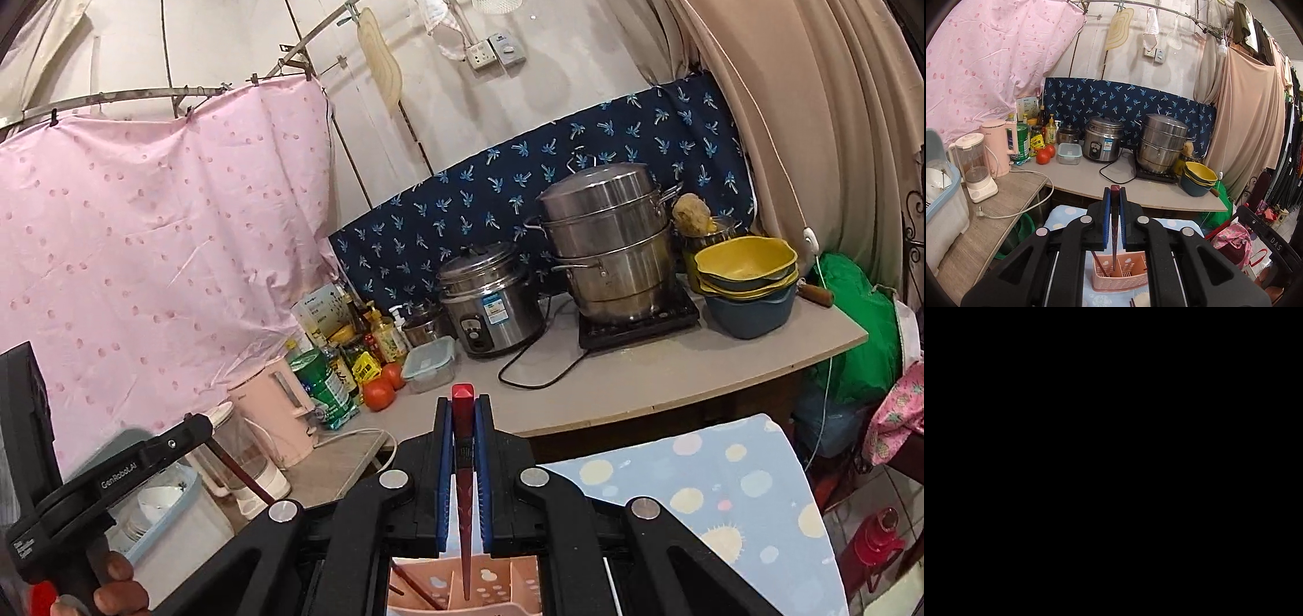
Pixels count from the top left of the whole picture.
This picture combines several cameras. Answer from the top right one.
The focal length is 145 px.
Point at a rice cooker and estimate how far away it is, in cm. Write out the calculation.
Pixel: (1103, 142)
Edges: (1084, 137), (1120, 142)
Size in the image = sqrt((1120 - 1084)^2 + (142 - 137)^2) = 36 px
Real size ≈ 22.6 cm
Distance = focal length * real size / size in the image = 145 * 22.6 / 36 = 91.0 cm
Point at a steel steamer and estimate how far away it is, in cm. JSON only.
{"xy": [1162, 144], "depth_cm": 75.8}
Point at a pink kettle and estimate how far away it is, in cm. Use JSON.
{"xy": [999, 146], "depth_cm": 48.3}
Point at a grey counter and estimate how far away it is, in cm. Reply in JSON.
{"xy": [1079, 174], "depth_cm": 75.3}
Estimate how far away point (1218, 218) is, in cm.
76.8
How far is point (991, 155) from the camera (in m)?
0.46
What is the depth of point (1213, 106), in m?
0.99
